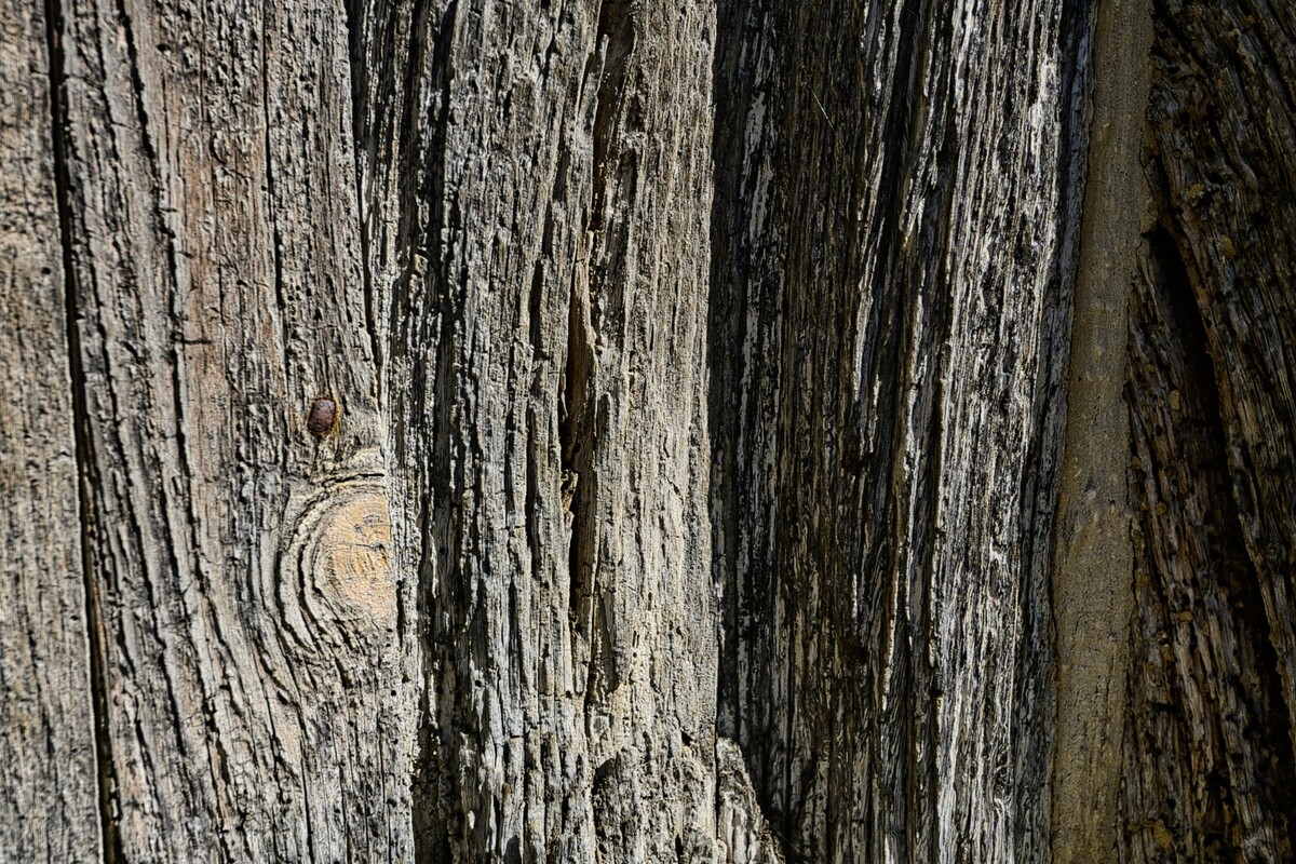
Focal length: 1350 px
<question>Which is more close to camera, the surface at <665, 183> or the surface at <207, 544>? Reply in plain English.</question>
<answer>The surface at <207, 544>, it seems.</answer>
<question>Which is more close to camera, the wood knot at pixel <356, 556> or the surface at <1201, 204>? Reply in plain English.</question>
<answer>The wood knot at pixel <356, 556>, it seems.</answer>
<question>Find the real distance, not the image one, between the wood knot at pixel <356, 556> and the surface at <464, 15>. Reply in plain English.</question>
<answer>Just about 0.16 meters.</answer>
